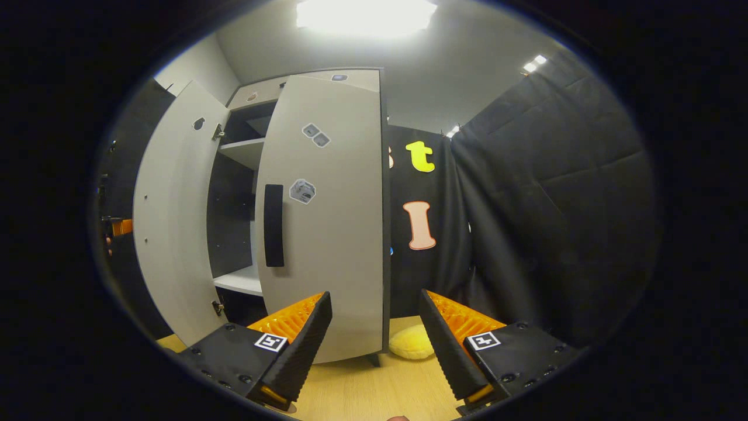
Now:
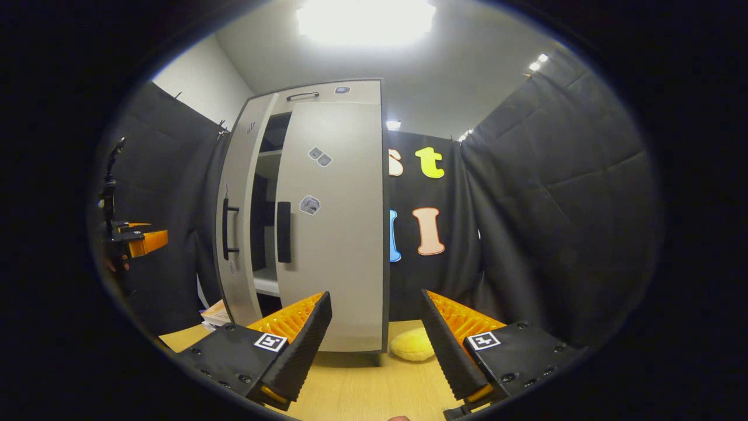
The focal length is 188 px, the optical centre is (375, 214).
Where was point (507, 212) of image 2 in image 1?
[499, 207]
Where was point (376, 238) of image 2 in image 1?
[376, 230]
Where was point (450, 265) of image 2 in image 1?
[441, 260]
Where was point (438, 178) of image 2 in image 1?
[429, 171]
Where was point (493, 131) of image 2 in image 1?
[485, 127]
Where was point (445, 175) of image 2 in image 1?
[435, 169]
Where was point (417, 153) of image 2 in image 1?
[407, 147]
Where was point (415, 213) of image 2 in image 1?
[405, 206]
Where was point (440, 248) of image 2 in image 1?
[432, 242]
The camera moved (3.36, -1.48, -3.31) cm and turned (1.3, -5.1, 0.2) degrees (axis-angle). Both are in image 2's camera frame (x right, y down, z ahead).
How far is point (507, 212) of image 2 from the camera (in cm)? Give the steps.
In image 1: (499, 207)
Lens distortion: too large to triangulate
Depth ≈ 77.2 cm
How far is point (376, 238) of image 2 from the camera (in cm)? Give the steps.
In image 1: (376, 230)
Lens distortion: small
Without the rotation = (376, 230) rotated by (-1.3, 5.1, -0.2) degrees = (393, 234)
Parallax in x = 393 - 376 = 17 px
Pixels from centre = 393 - 375 = 18 px
Depth = (focal length × move right - pixels from centre × move ahead) / parallax = (188 × 3.36 - 18 × (-3.31)) / 17 = (631.68 - (-59.58)) / 17 = 691.26 / 17 = 40.7 cm
